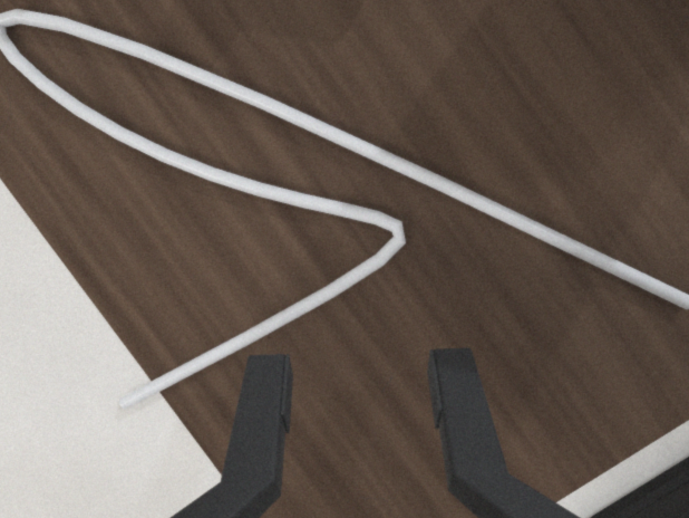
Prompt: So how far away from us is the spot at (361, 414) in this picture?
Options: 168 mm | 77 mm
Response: 168 mm

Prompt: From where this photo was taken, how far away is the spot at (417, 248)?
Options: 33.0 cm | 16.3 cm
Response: 16.3 cm

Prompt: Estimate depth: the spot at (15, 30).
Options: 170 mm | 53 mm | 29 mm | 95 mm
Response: 170 mm

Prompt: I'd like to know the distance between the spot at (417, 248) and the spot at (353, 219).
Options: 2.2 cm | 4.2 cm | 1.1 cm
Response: 2.2 cm

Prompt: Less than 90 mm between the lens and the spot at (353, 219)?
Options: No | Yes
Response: No

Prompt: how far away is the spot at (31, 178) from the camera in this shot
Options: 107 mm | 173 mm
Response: 173 mm

